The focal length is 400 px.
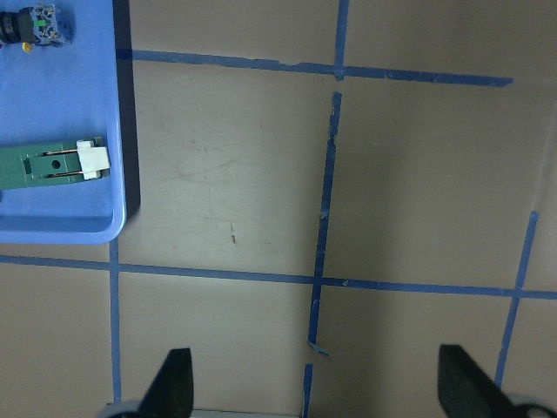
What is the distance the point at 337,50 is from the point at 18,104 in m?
0.34

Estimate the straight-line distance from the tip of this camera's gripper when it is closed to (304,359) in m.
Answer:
0.37

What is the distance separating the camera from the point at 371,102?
430 mm

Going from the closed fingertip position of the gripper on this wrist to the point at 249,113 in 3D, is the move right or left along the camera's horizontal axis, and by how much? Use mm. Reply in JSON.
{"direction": "left", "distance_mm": 47}

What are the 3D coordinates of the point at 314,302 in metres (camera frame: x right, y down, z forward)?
(0.039, 0.114, 0.485)

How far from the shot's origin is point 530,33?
1.356 ft

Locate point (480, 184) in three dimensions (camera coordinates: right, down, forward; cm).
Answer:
(22.2, -2.7, 45.1)

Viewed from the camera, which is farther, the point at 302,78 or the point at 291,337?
the point at 291,337

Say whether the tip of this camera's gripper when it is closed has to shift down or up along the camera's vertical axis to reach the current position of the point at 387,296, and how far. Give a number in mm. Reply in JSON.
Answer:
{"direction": "down", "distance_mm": 47}

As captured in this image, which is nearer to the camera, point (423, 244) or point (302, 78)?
point (302, 78)

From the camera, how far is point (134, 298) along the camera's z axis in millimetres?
484

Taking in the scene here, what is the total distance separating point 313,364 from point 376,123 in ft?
0.99

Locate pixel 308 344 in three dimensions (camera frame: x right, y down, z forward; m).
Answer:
(0.032, 0.168, 0.498)

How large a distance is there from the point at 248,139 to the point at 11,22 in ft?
0.83

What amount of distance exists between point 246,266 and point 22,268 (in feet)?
0.87

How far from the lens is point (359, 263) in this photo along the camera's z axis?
47.3cm

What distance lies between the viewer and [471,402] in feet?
0.39

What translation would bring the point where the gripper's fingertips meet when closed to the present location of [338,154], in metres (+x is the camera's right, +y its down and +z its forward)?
(0.049, -0.118, 0.283)

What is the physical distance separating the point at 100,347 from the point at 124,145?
0.26m

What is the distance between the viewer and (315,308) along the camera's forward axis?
0.49 m

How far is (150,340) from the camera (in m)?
0.50

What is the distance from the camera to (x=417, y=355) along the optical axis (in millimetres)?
502

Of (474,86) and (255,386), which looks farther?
(255,386)

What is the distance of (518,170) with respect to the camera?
44.7 cm

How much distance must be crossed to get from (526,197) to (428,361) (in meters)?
0.23
